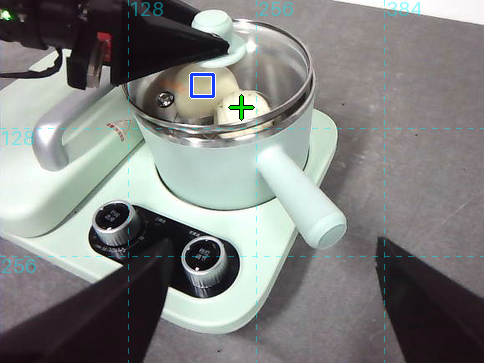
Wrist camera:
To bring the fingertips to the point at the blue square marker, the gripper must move 2.6 inches to the left, 0.4 inches up and 9.4 inches forward.
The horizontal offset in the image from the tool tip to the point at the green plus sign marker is 1.1 inches to the left.
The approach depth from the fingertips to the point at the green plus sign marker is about 8.5 inches.
